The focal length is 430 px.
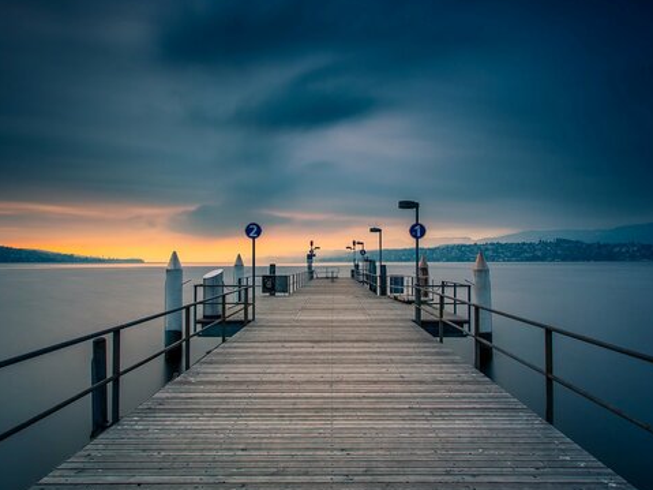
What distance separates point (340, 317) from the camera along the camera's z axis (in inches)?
504

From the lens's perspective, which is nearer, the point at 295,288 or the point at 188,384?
the point at 188,384

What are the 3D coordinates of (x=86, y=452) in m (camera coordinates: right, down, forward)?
(-2.17, 1.88, 4.01)

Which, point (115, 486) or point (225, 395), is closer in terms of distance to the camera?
point (115, 486)

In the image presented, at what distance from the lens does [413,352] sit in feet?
26.2

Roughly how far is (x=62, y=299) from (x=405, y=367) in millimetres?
69018

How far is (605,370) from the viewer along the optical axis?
2007 centimetres

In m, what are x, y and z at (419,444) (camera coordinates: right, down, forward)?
(0.89, 1.90, 4.12)

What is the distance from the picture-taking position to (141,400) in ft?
51.3

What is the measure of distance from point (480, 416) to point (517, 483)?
143 centimetres

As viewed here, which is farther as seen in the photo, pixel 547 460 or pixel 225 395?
pixel 225 395

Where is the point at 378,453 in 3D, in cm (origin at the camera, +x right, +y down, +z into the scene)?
(47, 189, 393)

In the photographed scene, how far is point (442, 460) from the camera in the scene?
150 inches

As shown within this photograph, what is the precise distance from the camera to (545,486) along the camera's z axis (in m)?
3.37

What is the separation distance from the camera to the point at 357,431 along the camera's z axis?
14.5ft

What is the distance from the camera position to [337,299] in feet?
61.1

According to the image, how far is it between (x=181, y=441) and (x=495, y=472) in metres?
2.88

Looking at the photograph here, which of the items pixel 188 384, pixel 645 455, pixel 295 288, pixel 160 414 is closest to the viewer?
pixel 160 414

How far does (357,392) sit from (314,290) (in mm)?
19425

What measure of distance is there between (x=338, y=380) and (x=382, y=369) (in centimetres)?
91

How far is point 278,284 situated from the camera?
846 inches

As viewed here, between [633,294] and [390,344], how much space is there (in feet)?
234

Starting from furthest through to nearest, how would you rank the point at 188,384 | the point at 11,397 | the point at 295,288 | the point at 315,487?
the point at 295,288
the point at 11,397
the point at 188,384
the point at 315,487
